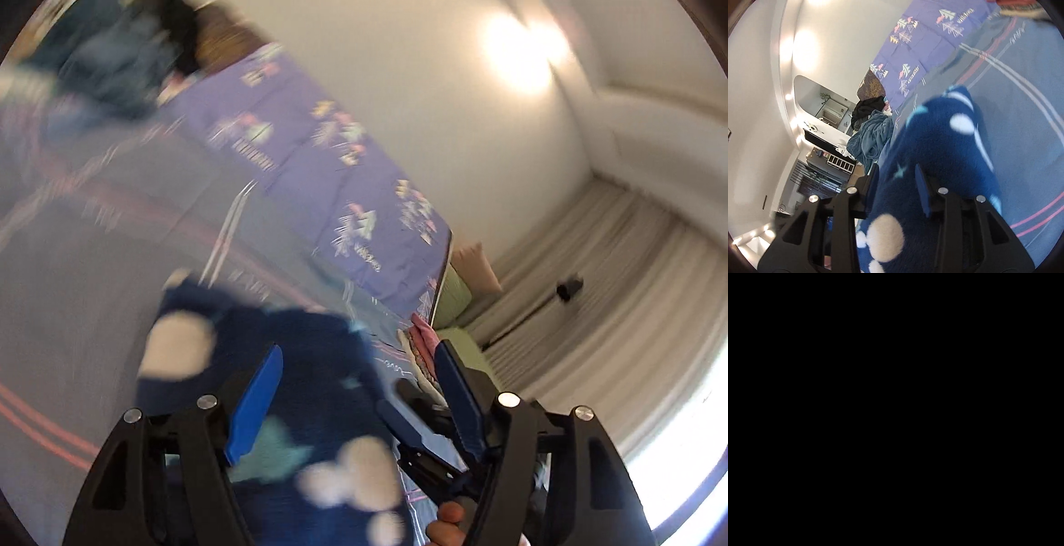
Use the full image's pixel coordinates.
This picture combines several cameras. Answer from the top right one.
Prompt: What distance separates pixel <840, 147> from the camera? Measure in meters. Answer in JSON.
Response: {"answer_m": 3.22}

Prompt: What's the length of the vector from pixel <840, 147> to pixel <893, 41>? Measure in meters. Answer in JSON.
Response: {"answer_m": 2.92}

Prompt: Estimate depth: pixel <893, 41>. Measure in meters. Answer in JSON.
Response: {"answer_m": 1.03}

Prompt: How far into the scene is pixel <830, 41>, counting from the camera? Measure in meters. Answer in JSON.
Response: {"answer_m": 1.19}

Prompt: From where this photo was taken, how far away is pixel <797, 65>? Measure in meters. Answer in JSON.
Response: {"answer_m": 1.52}

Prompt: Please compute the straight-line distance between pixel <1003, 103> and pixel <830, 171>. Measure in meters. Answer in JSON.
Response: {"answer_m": 4.81}

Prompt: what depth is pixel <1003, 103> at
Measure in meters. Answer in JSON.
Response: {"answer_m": 0.14}

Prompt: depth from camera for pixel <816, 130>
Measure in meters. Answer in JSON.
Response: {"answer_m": 3.09}

